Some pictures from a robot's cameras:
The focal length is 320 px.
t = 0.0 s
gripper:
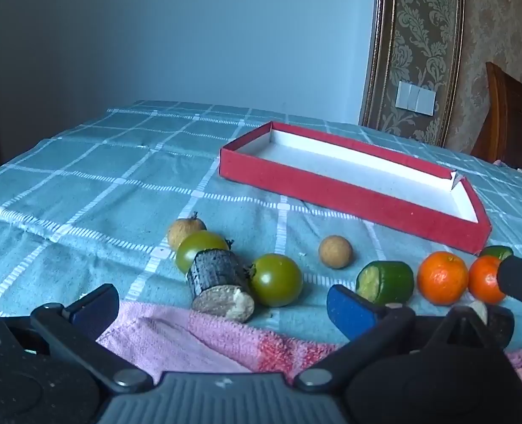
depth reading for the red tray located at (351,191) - 31 cm
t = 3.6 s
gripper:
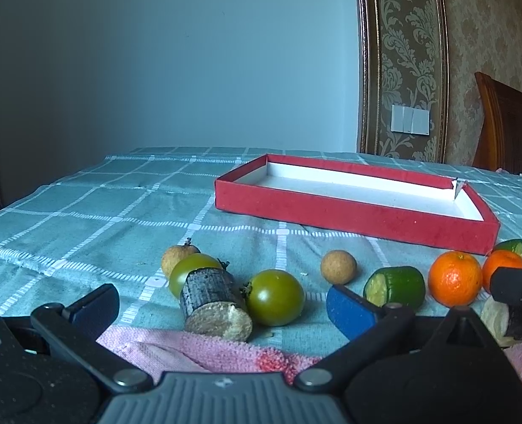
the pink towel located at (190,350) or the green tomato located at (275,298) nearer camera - The pink towel
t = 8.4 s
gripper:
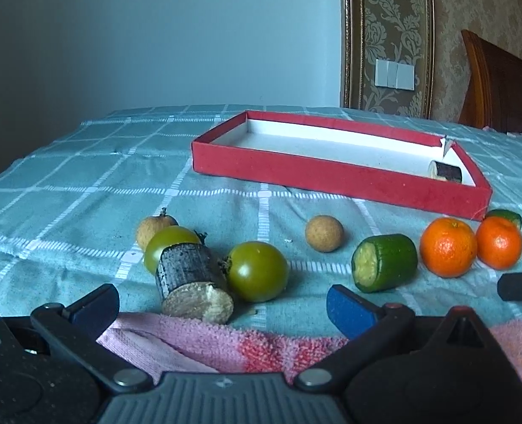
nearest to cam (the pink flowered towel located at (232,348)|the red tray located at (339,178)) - The pink flowered towel
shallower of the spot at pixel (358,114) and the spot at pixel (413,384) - The spot at pixel (413,384)
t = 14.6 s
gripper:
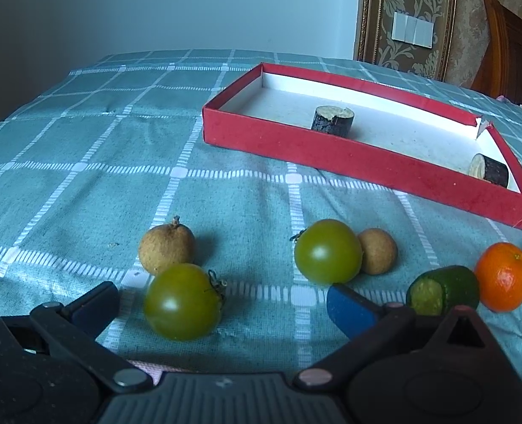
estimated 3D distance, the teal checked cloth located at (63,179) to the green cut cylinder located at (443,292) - 27 cm
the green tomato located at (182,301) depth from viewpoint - 12 cm
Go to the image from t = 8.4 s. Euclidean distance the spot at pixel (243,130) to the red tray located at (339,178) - 22 cm
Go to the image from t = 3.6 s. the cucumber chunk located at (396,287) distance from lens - 18 cm
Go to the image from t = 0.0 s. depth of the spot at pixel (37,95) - 77 cm
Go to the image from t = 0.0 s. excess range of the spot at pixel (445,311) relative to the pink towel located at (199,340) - 6 cm
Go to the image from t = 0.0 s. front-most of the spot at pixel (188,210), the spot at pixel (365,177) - The spot at pixel (188,210)
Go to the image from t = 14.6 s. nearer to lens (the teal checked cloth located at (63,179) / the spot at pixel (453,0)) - The teal checked cloth located at (63,179)
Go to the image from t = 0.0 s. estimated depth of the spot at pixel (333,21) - 85 cm
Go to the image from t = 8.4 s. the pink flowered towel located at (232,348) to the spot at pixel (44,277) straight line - 14 cm
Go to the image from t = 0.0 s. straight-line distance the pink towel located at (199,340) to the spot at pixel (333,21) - 100 cm
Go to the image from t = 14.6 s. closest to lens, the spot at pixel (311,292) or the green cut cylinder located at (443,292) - The green cut cylinder located at (443,292)
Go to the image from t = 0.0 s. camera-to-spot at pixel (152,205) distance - 29 cm
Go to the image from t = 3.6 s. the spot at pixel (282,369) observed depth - 12 cm
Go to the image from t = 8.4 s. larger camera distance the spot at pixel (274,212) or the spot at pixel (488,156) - The spot at pixel (488,156)
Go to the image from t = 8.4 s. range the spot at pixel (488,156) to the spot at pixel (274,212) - 49 cm
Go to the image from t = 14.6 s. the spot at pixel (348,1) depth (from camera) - 74 cm
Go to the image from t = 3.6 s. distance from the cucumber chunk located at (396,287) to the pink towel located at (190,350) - 12 cm
